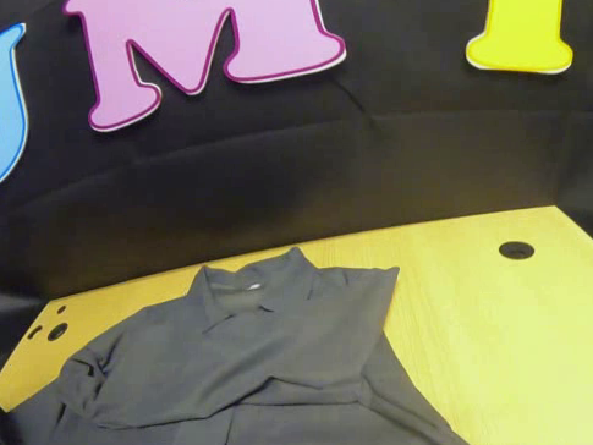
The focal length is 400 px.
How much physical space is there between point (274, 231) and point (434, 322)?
333 mm

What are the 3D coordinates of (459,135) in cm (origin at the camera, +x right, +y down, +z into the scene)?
(21.8, -14.9, 51.2)

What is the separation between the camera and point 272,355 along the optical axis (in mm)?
409

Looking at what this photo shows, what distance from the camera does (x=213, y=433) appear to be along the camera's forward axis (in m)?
0.339

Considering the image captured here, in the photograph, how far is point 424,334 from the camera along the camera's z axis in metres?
0.394

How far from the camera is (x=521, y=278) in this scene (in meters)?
0.436

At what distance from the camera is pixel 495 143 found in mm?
514

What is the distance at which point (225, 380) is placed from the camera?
39.3cm

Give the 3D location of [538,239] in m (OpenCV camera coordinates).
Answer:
(0.359, 0.015, 0.511)

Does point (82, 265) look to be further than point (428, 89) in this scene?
Yes

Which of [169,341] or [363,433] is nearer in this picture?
[363,433]

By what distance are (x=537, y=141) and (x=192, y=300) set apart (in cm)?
58.7

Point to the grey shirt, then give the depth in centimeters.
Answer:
(279, 430), 32.1 centimeters

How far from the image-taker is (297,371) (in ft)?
1.227

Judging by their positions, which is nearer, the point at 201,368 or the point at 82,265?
the point at 201,368

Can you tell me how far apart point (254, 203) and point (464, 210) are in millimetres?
339

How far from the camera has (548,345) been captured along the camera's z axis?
319 mm

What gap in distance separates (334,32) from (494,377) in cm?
46.7
